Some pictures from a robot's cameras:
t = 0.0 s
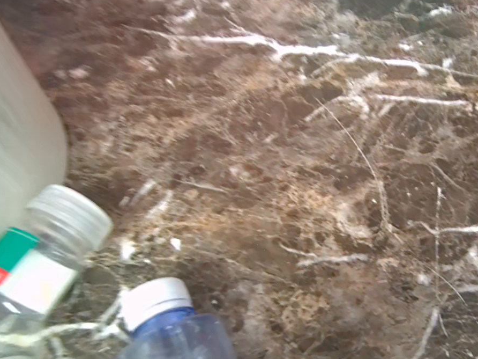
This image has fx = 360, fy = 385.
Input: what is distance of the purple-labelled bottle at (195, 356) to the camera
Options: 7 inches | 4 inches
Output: 7 inches
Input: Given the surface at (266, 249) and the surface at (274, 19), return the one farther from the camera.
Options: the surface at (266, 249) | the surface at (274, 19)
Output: the surface at (274, 19)
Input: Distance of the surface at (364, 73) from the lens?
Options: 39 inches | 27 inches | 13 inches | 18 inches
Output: 13 inches
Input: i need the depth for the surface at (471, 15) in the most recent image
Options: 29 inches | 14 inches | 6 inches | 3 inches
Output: 14 inches
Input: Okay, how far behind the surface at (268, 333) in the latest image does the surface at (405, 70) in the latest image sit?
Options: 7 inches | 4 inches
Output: 4 inches
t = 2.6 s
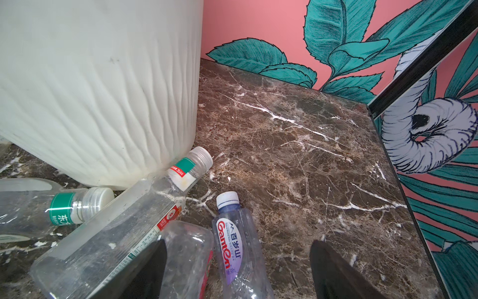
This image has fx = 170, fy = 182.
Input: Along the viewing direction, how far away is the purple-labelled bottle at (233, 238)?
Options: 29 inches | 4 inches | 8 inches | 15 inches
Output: 8 inches
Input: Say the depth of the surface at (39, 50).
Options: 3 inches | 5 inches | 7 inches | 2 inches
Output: 3 inches
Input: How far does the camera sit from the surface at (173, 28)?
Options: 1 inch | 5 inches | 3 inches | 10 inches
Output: 5 inches
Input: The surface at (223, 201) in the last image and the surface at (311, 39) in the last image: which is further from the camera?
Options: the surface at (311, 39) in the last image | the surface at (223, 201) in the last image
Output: the surface at (311, 39) in the last image
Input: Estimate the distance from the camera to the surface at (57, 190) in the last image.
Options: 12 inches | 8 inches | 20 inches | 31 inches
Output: 8 inches
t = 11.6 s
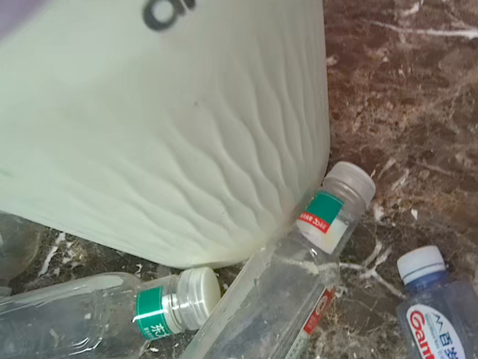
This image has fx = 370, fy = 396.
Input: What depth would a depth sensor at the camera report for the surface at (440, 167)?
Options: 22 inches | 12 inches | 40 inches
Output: 12 inches
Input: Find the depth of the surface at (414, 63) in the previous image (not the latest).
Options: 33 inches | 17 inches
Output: 17 inches
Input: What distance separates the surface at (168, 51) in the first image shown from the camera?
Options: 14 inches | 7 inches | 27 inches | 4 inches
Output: 14 inches
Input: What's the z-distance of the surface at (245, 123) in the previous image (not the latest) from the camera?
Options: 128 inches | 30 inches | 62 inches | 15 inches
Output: 15 inches
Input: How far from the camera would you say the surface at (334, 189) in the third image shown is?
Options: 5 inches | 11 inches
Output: 11 inches
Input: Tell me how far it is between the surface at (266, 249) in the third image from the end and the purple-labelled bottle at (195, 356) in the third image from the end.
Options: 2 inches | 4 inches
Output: 4 inches
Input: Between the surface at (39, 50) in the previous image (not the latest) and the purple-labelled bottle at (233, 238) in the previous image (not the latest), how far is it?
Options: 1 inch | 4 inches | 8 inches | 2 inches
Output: 8 inches
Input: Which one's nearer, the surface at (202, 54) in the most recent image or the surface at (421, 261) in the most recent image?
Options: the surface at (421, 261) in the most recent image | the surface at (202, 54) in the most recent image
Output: the surface at (202, 54) in the most recent image
